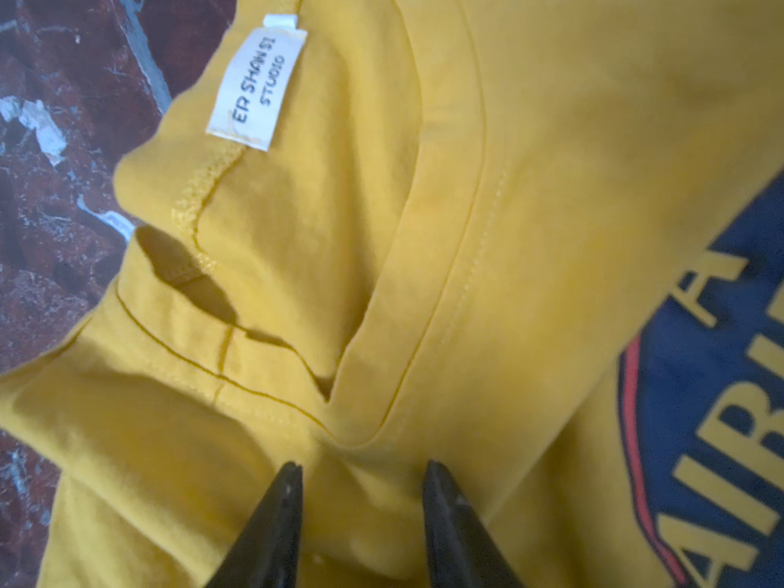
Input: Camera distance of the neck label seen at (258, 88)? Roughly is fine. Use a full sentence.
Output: From the viewpoint of this photo, the neck label seen at (258, 88) is 10 centimetres away.
